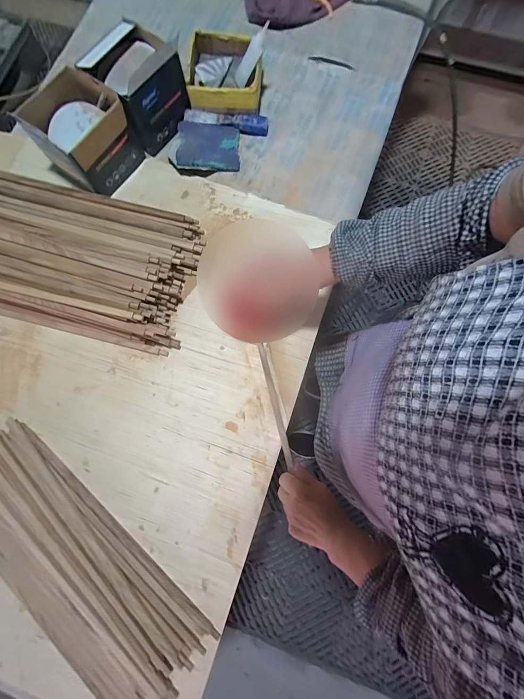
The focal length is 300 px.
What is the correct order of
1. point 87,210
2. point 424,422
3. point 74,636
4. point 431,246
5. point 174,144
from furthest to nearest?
point 174,144 > point 87,210 > point 74,636 > point 431,246 > point 424,422

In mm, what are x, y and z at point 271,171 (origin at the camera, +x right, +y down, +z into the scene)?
(19, -352, 585)

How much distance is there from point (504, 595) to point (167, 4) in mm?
1097

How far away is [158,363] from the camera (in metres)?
0.513

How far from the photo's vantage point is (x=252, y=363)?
1.662ft

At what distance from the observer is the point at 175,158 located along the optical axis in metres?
0.571

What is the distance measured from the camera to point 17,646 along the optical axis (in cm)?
41.7

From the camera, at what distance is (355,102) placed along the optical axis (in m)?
0.609

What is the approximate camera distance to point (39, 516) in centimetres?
44.9

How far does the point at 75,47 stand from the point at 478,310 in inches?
39.45

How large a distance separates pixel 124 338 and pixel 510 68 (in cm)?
197.0

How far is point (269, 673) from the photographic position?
101.2 centimetres

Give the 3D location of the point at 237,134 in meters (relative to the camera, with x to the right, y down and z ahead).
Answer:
(-0.049, -0.431, 0.592)

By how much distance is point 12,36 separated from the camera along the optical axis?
1381mm

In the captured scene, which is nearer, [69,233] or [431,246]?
[431,246]

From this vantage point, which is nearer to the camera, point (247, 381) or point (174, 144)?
point (247, 381)

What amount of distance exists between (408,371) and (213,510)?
383mm

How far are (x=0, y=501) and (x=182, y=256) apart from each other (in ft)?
1.562

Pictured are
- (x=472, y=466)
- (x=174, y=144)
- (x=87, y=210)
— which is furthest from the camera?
(x=174, y=144)

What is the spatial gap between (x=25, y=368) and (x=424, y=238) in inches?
25.02

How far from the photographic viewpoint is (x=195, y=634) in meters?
0.424

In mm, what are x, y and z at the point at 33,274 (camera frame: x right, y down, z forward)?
(-378, -125, 489)

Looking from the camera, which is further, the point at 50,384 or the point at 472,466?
the point at 50,384
